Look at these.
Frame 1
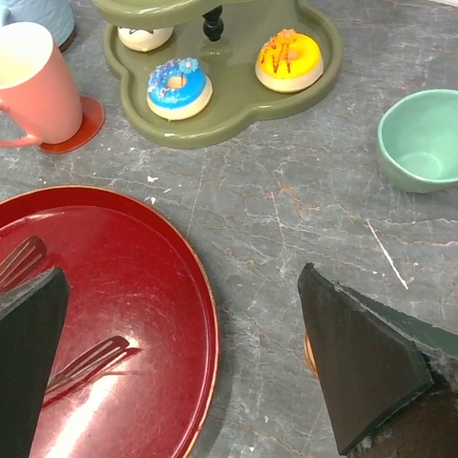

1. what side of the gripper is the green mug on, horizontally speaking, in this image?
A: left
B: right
B
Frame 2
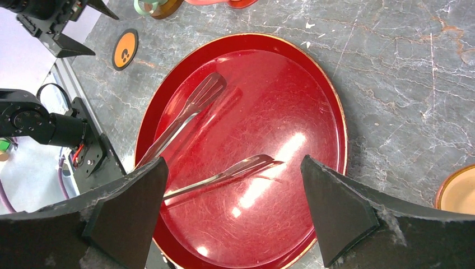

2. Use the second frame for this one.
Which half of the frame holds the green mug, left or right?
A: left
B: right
A
